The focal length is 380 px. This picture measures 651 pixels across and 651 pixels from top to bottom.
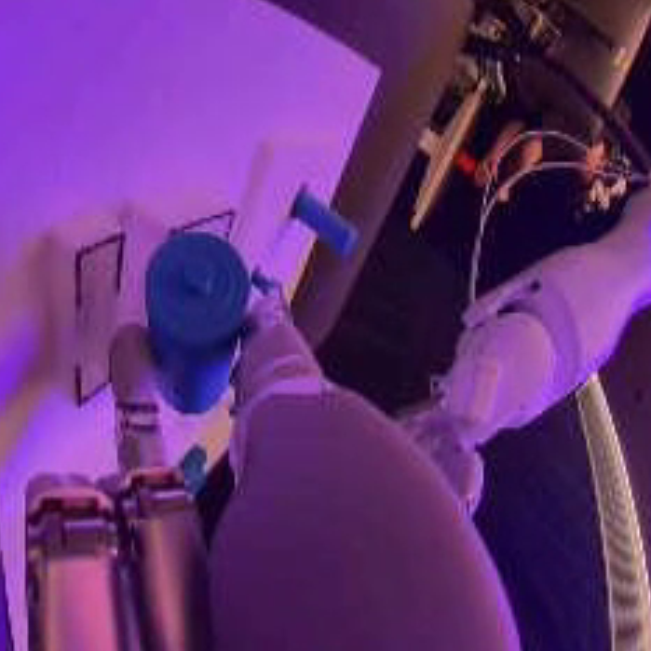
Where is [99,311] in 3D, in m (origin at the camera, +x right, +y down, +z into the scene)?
(-0.071, -0.006, 0.107)

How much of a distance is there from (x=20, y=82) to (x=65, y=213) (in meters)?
0.035

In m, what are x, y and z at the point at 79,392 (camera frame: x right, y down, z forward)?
(-0.088, 0.016, 0.115)

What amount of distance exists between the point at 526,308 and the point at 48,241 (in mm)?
403

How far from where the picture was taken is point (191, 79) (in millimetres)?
118

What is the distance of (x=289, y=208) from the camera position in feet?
0.798

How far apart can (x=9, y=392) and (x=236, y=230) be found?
0.413 ft

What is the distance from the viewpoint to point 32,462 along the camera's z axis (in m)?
0.115

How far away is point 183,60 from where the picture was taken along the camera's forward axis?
110 mm

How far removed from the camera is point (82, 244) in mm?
91

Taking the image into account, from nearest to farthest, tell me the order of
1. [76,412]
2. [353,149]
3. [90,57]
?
[90,57] → [76,412] → [353,149]

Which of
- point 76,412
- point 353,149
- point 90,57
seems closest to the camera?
point 90,57

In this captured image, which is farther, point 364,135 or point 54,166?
point 364,135

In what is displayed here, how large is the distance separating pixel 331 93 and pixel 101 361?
18.6 cm

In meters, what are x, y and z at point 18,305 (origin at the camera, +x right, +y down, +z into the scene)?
(-0.088, -0.010, 0.086)

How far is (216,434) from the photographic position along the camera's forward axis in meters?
0.374

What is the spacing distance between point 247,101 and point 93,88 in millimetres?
78

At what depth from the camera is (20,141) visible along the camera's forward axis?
0.229 feet

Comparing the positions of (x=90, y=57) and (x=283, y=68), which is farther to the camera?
(x=283, y=68)

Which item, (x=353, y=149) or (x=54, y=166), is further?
(x=353, y=149)

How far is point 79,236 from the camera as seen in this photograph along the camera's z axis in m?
0.093

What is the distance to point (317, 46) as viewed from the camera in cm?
18.5

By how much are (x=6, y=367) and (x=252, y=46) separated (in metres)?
0.131
